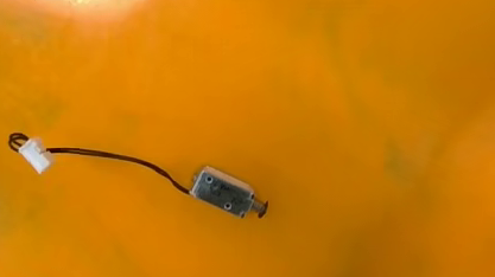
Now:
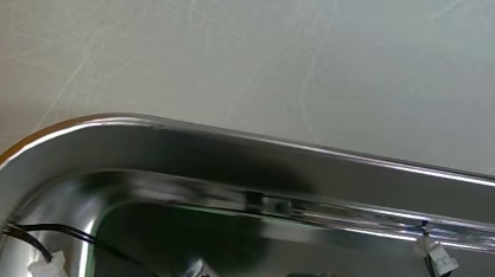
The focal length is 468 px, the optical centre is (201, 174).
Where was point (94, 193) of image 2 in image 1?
out of view
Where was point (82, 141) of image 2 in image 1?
out of view
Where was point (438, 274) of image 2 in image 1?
out of view
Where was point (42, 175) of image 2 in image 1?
out of view
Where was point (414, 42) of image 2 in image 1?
out of view
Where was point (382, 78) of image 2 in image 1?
out of view
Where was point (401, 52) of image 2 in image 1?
out of view
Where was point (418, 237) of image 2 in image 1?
out of view
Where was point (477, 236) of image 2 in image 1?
out of view
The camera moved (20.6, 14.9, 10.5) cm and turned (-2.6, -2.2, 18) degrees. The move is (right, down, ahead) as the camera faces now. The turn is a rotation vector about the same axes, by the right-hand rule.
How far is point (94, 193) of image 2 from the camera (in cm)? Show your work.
Match in image 1: out of view, so can't triangulate
Estimated depth ≈ 12.9 cm
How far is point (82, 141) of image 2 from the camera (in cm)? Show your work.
Match in image 1: out of view, so can't triangulate
Estimated depth ≈ 9.8 cm
